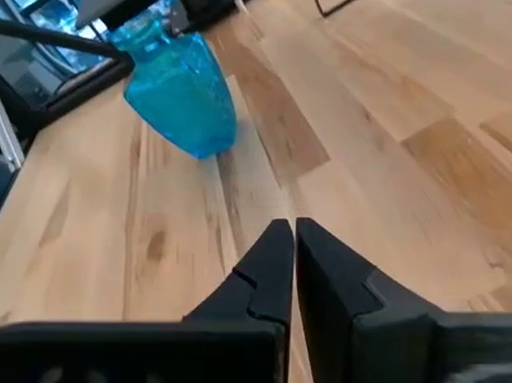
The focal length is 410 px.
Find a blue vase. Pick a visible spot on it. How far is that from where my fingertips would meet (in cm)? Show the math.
Where the fingertips would meet: pixel (292, 234), depth ~ 10.9 cm
Blue vase: pixel (176, 92), depth ~ 33.2 cm
Forward = object depth - fingertip depth = 33.2 - 10.9 = 22.3 cm
Right of the fingertips ~ -7.2 cm
Down from the fingertips ~ -7.6 cm
Total distance = sqrt(forward**2 + right**2 + down**2) = sqrt(22.3**2 + (-7.2)**2 + (-7.6)**2) = 24.6 cm
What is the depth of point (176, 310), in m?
0.269
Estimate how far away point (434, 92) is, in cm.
29.8
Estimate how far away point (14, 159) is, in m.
0.643
